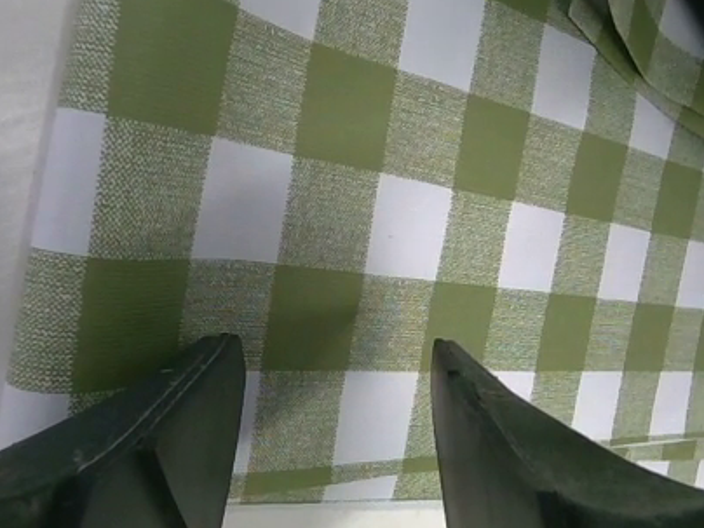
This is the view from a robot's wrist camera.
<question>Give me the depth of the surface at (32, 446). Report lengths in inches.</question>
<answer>Depth: 3.3 in.</answer>
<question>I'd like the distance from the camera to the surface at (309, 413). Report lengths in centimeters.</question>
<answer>Roughly 16.1 cm from the viewpoint.</answer>
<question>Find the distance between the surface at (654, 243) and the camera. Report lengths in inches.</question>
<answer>Roughly 8.9 in from the viewpoint.</answer>
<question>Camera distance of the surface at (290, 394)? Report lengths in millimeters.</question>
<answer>It's 157 mm away.</answer>
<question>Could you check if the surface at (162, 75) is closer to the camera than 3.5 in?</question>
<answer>No.</answer>
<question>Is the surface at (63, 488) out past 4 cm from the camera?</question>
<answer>Yes.</answer>
